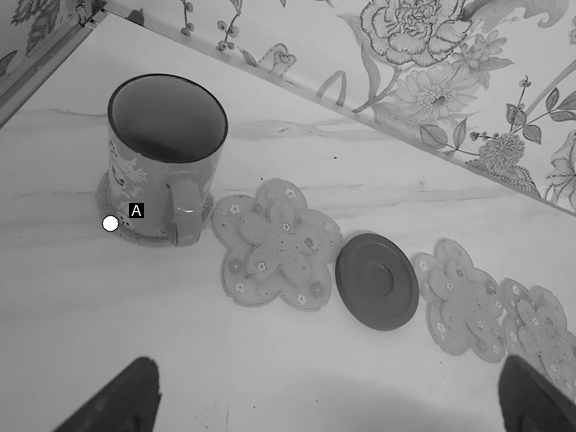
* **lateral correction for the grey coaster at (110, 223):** Left.
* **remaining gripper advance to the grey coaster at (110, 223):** 0.222m.
